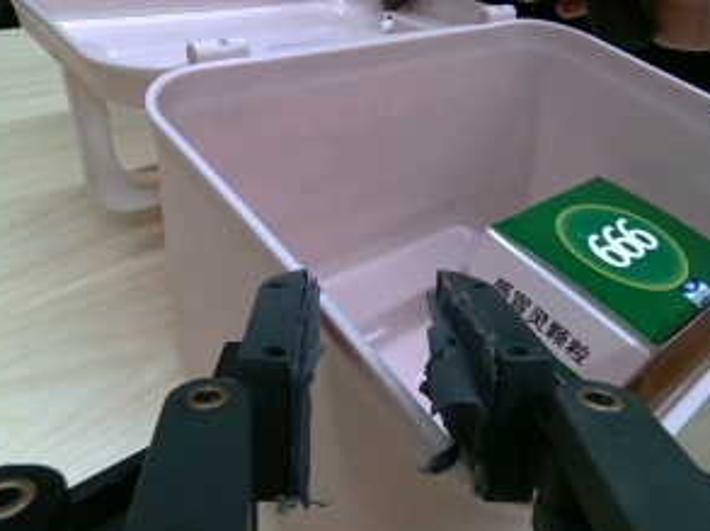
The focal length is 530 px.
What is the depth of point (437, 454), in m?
0.08
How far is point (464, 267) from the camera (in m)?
0.31
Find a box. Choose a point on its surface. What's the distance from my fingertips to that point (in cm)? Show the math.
Where the fingertips would meet: pixel (374, 326), depth ≈ 11.4 cm
Box: pixel (607, 272), depth ≈ 20.2 cm
Forward = object depth - fingertip depth = 20.2 - 11.4 = 8.8 cm
Right of the fingertips ≈ 9.7 cm
Down from the fingertips ≈ -1.5 cm
Distance = sqrt(forward^2 + right^2 + down^2) = sqrt(8.8^2 + 9.7^2 + (-1.5)^2) = 13.2 cm
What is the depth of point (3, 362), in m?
0.23
